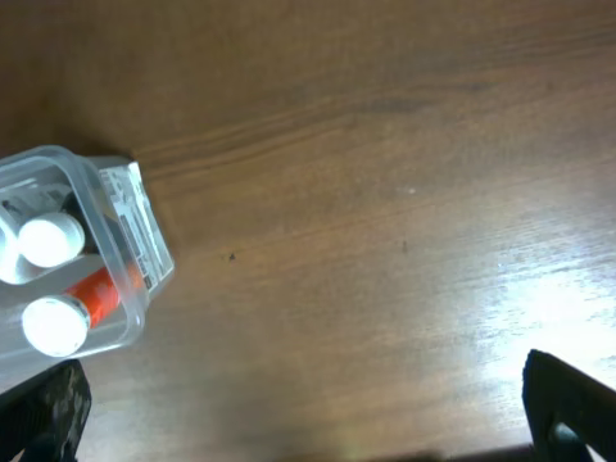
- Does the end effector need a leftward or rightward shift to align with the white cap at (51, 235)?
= left
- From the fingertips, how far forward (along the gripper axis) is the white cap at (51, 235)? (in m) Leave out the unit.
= 0.14
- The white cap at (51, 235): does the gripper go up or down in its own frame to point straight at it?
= down
